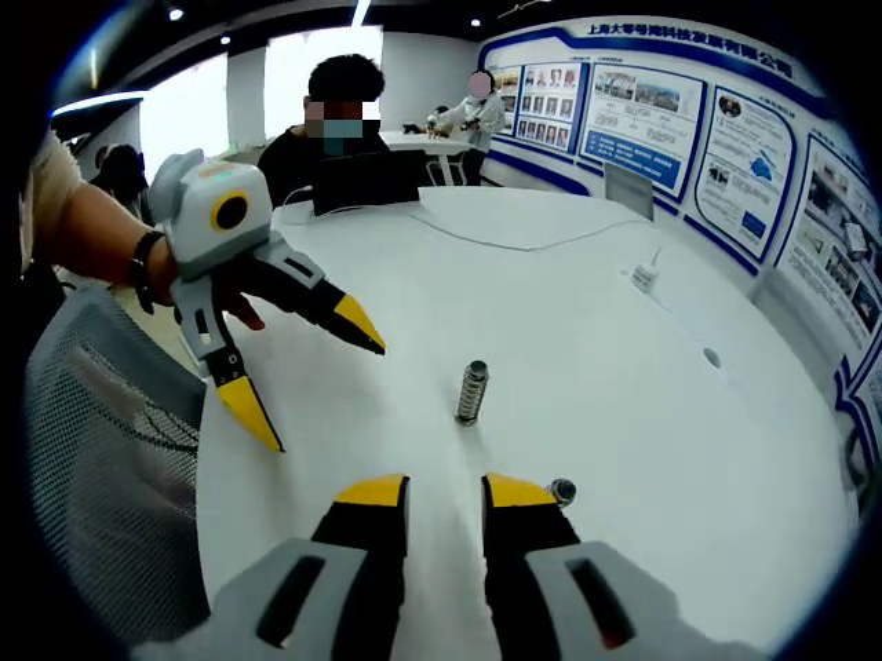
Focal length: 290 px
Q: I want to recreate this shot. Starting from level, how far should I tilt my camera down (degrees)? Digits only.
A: 42
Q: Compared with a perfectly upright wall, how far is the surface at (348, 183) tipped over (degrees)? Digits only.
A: 8
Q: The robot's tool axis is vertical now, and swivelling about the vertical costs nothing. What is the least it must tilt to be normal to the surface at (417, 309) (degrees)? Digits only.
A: 0
